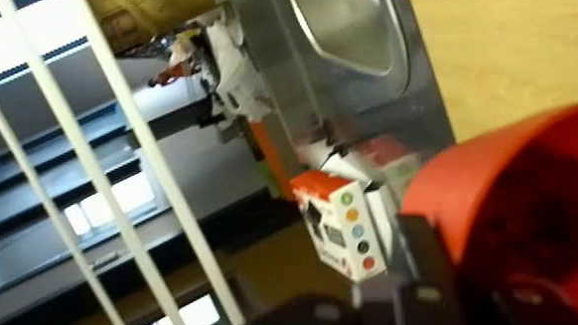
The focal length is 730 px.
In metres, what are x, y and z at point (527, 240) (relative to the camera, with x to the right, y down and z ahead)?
(0.073, 0.024, 0.222)

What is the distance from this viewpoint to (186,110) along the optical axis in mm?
5013

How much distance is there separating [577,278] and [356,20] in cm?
69.2

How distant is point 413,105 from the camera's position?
82.9cm

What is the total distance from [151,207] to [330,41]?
3.819m

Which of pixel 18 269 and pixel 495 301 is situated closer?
pixel 495 301

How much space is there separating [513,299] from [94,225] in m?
4.742

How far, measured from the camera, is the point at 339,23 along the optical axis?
0.929 metres

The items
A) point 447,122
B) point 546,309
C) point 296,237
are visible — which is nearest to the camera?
point 546,309

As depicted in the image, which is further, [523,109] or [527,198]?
[523,109]

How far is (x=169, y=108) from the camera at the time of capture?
196.39 inches

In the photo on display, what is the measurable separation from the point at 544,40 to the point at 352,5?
0.370 meters

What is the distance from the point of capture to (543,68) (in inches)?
21.14

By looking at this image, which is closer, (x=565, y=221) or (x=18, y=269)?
(x=565, y=221)

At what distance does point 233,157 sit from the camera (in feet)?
15.619

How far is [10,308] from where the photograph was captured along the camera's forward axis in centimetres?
388.1

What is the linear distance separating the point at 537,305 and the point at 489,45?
49.9 centimetres

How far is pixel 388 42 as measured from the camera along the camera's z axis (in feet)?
2.643

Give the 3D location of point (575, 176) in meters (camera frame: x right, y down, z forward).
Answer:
(0.083, 0.004, 0.211)

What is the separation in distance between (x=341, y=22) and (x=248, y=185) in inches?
140.38

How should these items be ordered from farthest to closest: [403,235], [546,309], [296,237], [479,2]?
[296,237] > [479,2] > [403,235] > [546,309]

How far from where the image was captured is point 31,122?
18.811ft

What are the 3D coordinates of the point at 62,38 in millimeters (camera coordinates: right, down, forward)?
(-1715, -936, 5565)
